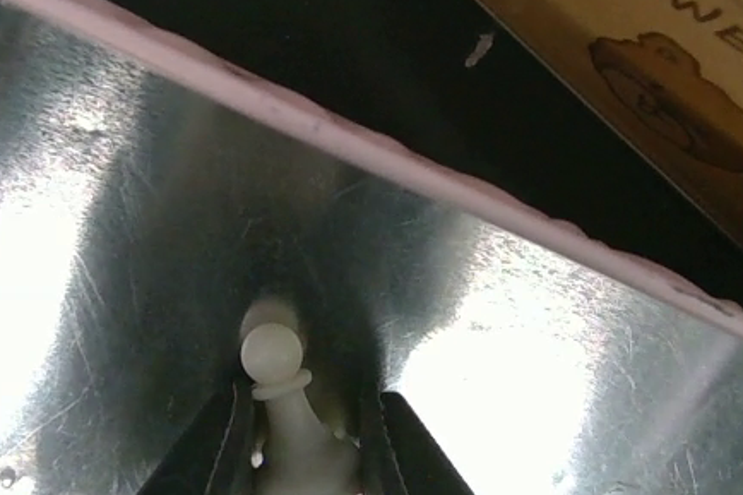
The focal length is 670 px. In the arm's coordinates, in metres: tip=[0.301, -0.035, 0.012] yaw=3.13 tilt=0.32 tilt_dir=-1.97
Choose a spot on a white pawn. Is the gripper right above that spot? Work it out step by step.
White pawn: pixel (305, 480)
Going straight down, the gripper lands at: (310, 426)
Offset right in the image: about -0.001 m
Offset up in the image: about -0.004 m
Image right, in the arm's axes = (cos(yaw), sin(yaw)) = (cos(3.13), sin(3.13)) = (-1.000, 0.012)
Image up, in the arm's axes = (-sin(yaw), cos(yaw)) = (-0.012, -1.000)
Move = offset right * image right + offset up * image up = -0.001 * (-1.000, 0.012) + (-0.004) * (-0.012, -1.000) = (0.001, 0.004) m
New position = tip + move = (0.301, -0.035) + (0.001, 0.004) = (0.302, -0.031) m
Length of the move = sqrt(0.001^2 + 0.004^2) = 0.004 m
Lined up (within 0.02 m)? 0.004 < 0.02, so yes
